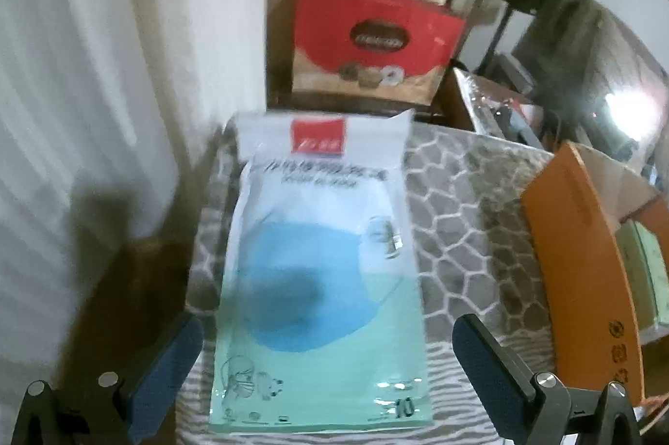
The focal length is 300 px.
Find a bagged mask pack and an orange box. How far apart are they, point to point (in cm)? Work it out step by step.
Bagged mask pack: at (319, 343), depth ≈ 17.8 cm
Orange box: at (578, 201), depth ≈ 19.3 cm
Offset across the image ≈ 24.4 cm
Depth offset = 19.3 - 17.8 = 1.5 cm
Straight-line distance = √(offset across the image² + depth offset²) = √(24.4² + 1.5²) = 24.4 cm
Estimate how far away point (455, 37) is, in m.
0.48
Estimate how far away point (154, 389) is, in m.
0.07
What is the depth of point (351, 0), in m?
0.42
